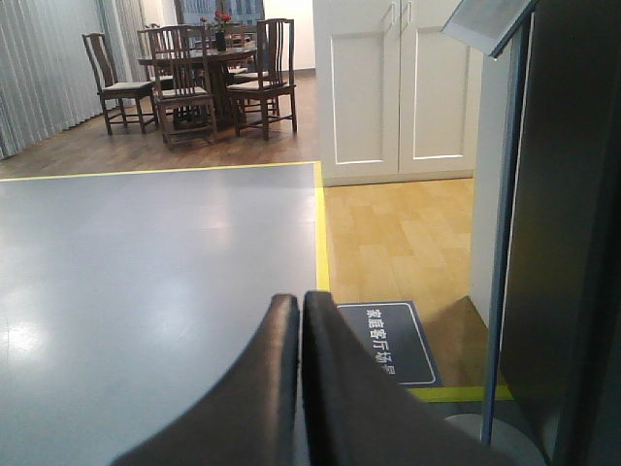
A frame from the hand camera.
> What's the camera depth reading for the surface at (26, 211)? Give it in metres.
3.19m
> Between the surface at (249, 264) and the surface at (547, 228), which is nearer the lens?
The surface at (547, 228)
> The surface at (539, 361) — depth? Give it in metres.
1.11m
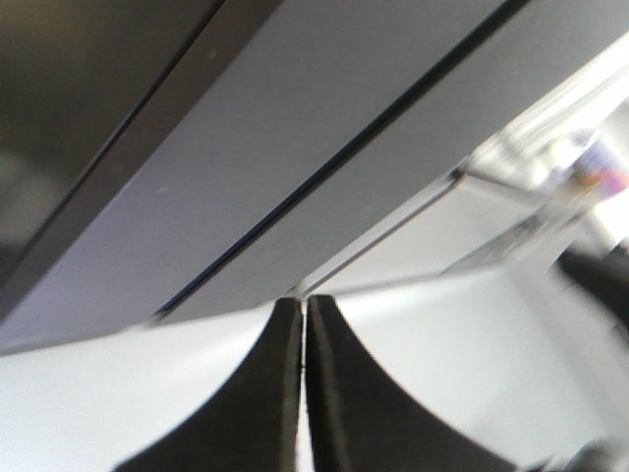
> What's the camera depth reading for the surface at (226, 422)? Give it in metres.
0.07m
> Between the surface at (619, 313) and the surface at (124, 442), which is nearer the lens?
The surface at (619, 313)
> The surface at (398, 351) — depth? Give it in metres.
2.15m
